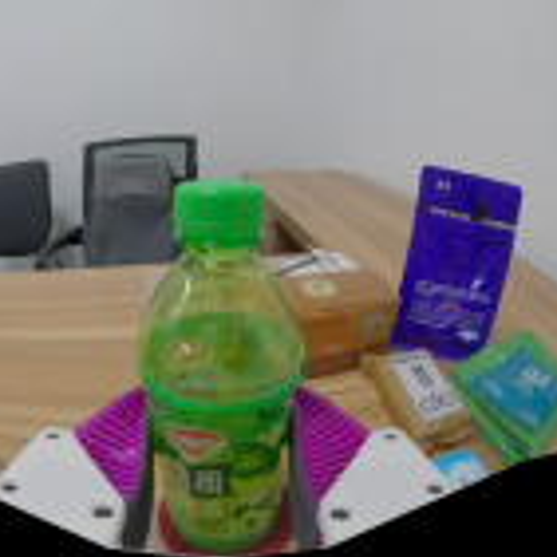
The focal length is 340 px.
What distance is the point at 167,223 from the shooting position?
0.986 meters

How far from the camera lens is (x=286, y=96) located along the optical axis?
1.396 m

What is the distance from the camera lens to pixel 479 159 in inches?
28.26

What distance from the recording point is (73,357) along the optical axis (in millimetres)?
302

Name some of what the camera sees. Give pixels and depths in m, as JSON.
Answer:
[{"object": "curved wooden table", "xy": [13, 341], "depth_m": 0.301}, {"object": "green bottle", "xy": [219, 361], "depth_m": 0.091}]

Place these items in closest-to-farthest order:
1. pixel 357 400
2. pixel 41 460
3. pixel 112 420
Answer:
pixel 41 460 → pixel 112 420 → pixel 357 400

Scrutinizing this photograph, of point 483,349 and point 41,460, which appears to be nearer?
point 41,460

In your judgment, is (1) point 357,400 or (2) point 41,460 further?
(1) point 357,400

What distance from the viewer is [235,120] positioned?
4.540ft

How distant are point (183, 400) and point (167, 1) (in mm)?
1598

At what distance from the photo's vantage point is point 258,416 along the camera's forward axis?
0.097 metres

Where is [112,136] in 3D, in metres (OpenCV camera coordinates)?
(-0.696, -0.607, 1.263)

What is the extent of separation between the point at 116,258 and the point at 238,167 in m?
0.763

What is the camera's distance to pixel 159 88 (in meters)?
1.232

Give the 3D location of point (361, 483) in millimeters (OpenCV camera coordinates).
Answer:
(24, 53, 76)

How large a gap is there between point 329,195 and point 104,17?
1.217m

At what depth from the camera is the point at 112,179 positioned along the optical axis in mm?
952

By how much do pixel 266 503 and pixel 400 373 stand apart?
7.51 inches
